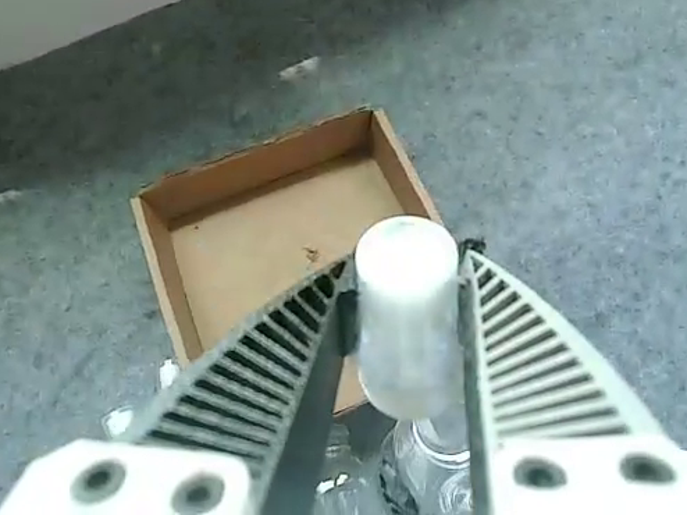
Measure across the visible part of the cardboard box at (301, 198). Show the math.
Actual span ≈ 15.9 cm
Opposite edges: (153, 283), (399, 143)
Span in the image = sqrt((399 - 153)^2 + (283 - 143)^2) = 283 px
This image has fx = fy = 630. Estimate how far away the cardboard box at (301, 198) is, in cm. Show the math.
Distance = focal length * actual span / span in the image = 630 * 15.9 / 283 = 35.4 cm
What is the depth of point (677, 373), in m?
0.358
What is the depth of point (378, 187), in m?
0.406
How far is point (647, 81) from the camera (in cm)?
44.7
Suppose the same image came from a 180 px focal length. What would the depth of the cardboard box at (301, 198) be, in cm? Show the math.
Distance = focal length * actual span / span in the image = 180 * 15.9 / 283 = 10.1 cm
